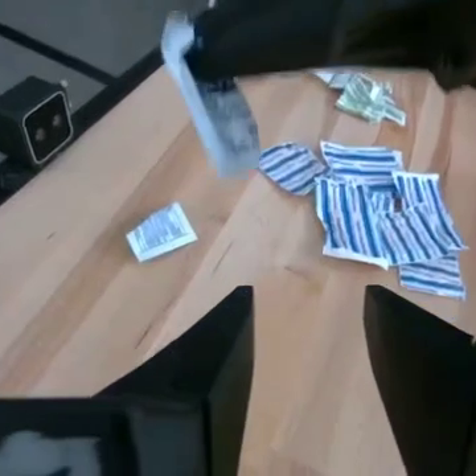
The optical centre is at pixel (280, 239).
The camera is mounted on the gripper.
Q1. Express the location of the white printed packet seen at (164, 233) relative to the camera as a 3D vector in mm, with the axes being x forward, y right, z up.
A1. 307, -81, 2

